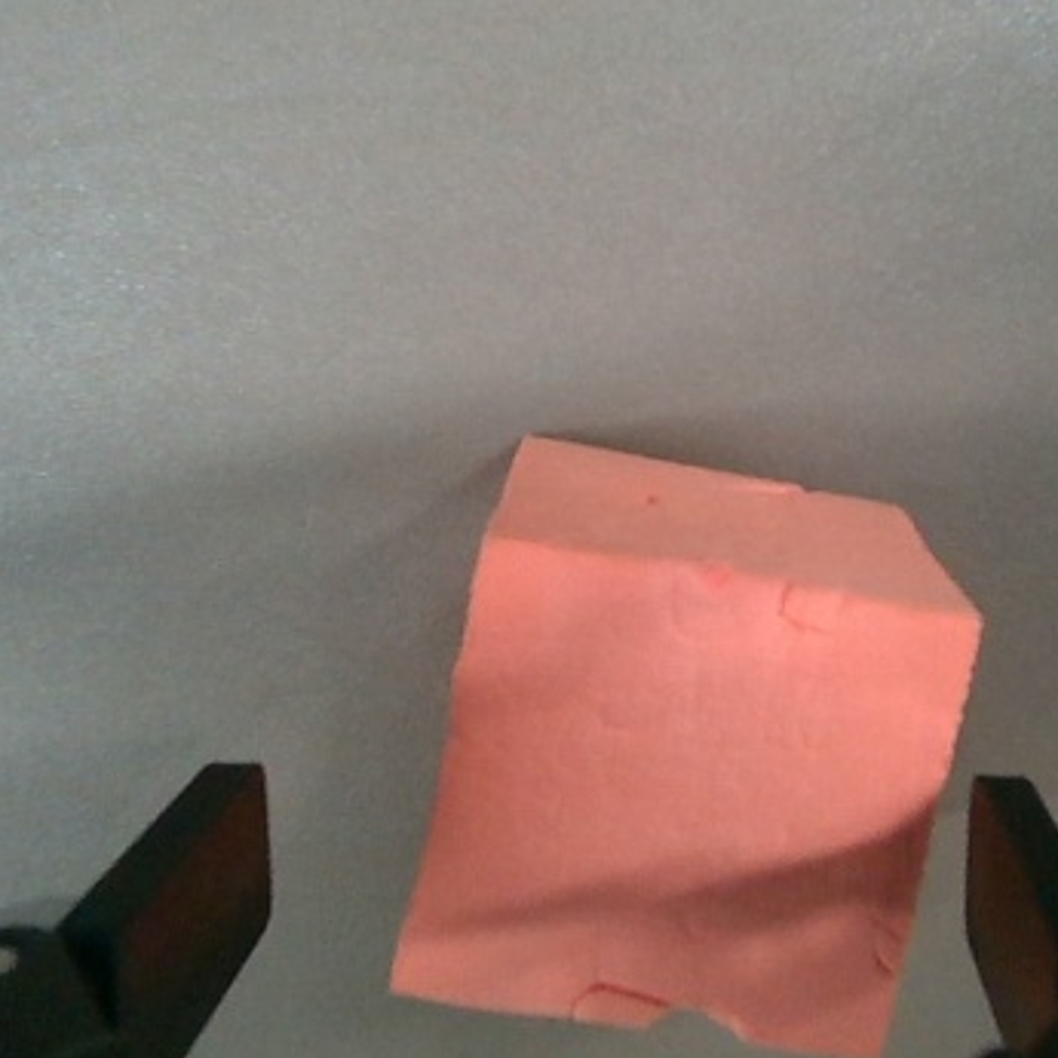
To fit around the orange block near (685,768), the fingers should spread 0.06 metres.
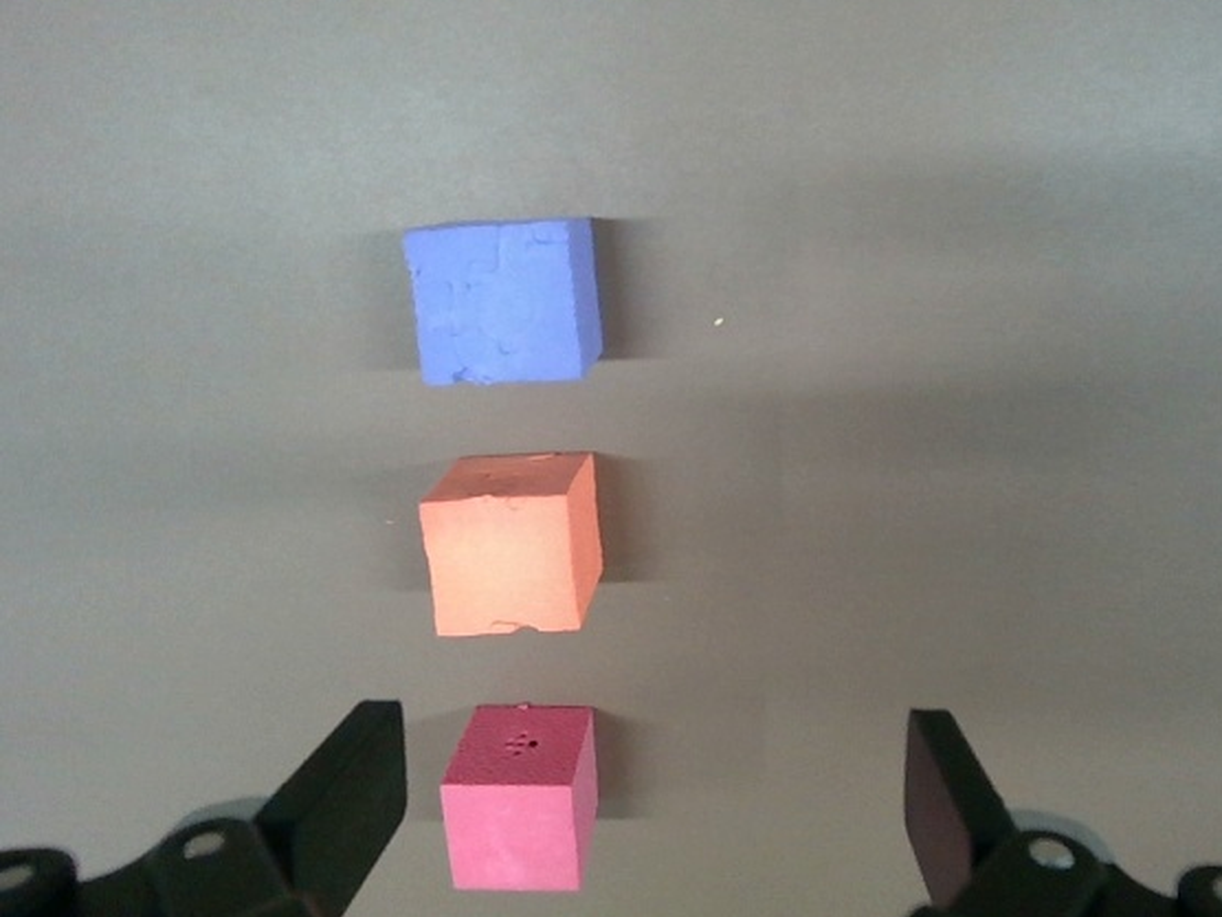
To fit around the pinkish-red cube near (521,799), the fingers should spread 0.07 metres.
